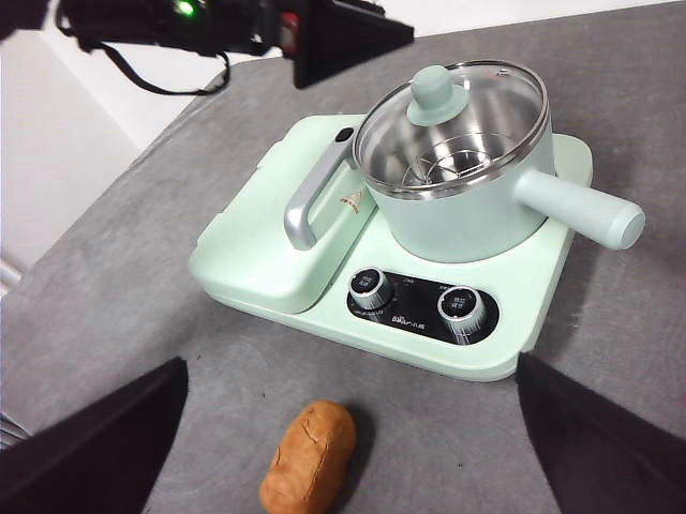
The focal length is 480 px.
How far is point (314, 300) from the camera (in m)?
0.440
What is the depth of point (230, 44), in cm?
32.4
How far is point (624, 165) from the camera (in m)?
0.473
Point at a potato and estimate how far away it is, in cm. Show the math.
Pixel: (303, 481)
Edges: (277, 447), (343, 476)
Span in the image = √((343 − 277)² + (476 − 447)²) = 72 px
True span ≈ 5.6 cm
Depth = focal length × true span / span in the image = 480 × 5.6 / 72 = 37.3 cm
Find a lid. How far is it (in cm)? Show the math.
Pixel: (444, 134)
Edges: (358, 164), (545, 88)
Span in the image = √((545 − 358)² + (164 − 88)²) = 202 px
True span ≈ 15.0 cm
Depth = focal length × true span / span in the image = 480 × 15.0 / 202 = 35.6 cm
